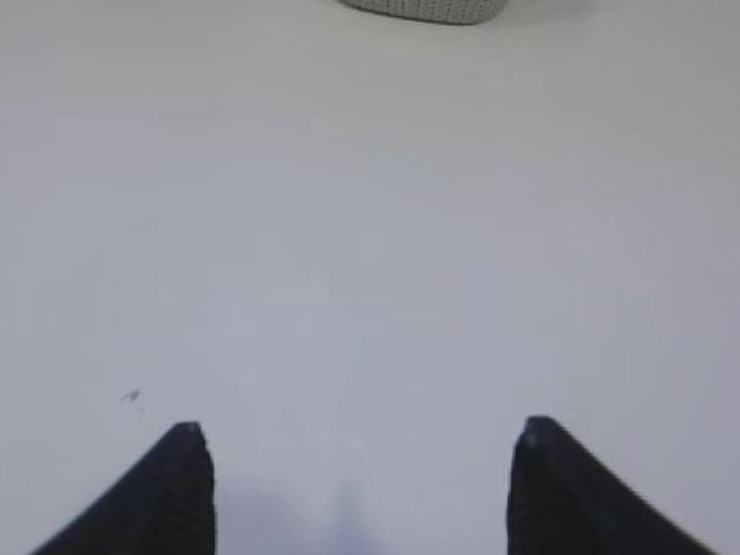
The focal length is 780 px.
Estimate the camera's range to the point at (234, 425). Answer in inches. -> 13.9 inches
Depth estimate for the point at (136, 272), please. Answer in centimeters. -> 39.7 centimeters
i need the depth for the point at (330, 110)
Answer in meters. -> 0.472 meters
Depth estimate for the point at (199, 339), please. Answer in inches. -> 14.9 inches
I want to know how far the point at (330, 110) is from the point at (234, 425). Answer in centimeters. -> 20.9 centimeters
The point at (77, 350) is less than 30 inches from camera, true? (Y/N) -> Y
